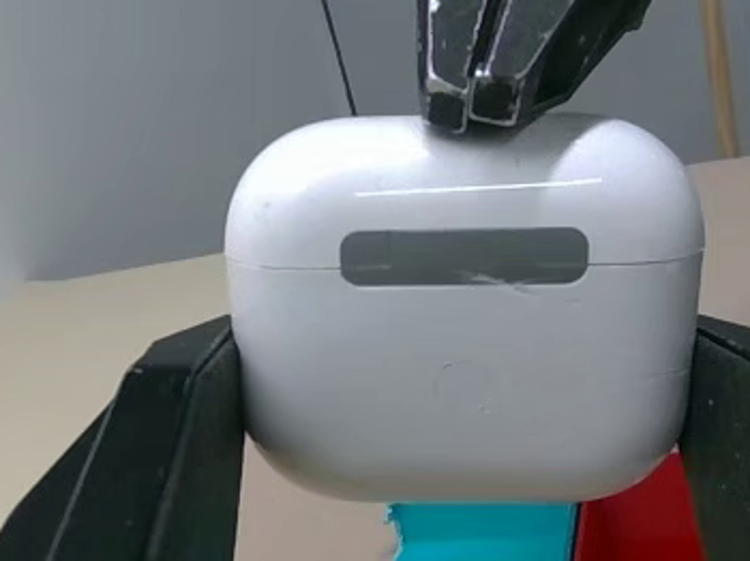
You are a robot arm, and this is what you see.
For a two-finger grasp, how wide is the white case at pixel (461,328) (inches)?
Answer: Around 1.9 in.
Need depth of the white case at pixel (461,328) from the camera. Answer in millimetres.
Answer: Around 87 mm.
